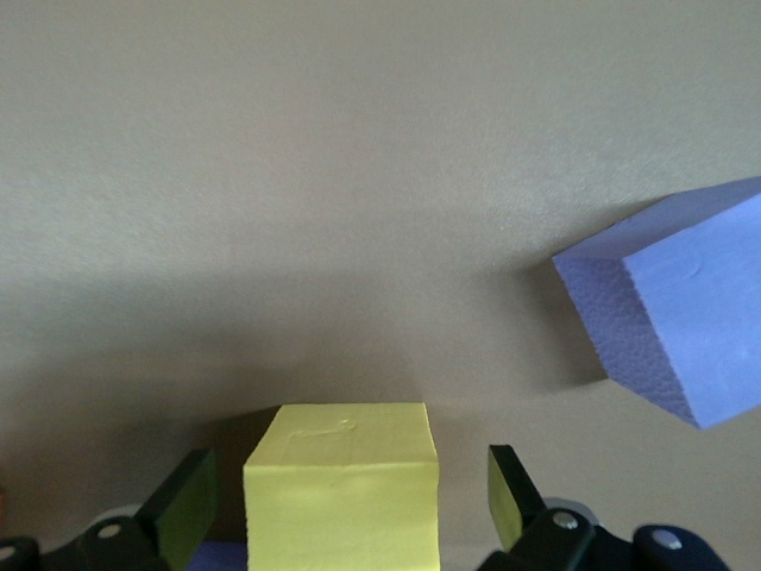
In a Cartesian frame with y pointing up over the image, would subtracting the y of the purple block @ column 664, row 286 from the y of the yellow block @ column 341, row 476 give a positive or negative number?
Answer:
Negative.
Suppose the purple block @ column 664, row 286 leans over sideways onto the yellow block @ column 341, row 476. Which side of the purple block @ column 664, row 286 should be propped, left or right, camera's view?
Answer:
Left.
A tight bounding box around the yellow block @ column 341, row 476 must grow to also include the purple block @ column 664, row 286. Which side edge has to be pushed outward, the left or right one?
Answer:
Right.
